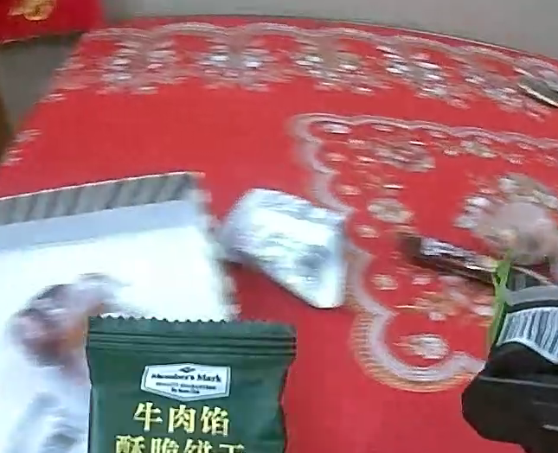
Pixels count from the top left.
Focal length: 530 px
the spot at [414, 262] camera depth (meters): 0.309
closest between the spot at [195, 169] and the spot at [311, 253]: spot at [311, 253]
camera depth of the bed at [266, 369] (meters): Bed not found.
